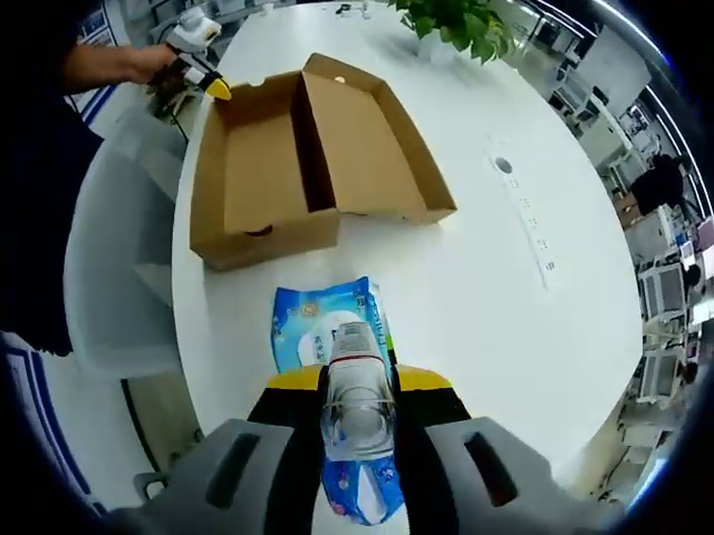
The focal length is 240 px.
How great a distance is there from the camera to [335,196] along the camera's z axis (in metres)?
0.212

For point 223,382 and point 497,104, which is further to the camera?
point 497,104

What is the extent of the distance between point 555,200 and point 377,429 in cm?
55.4

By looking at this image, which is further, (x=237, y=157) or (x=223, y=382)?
(x=237, y=157)

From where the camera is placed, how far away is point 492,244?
1.034 feet

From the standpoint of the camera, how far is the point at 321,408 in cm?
7.2

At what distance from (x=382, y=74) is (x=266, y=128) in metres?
0.322

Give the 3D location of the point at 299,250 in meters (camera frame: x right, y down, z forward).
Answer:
(-0.070, -0.016, 0.276)

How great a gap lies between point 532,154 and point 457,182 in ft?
0.952

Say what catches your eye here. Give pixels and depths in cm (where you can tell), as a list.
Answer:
- blue soft pack (330, 334)
- bottle (357, 390): 8.0 cm
- open shoe box (301, 167): 32.0 cm

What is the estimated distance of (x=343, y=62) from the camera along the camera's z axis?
29.3 cm

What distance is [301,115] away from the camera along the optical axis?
12.99 inches

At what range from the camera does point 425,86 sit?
42.8 centimetres

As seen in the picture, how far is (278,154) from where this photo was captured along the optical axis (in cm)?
32.6

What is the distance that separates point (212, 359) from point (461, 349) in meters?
0.318

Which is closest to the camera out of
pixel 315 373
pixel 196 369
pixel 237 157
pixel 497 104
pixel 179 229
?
pixel 315 373

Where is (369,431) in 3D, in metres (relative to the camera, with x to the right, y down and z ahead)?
(0.004, 0.059, 0.067)

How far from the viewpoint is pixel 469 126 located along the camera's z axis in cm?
39.4
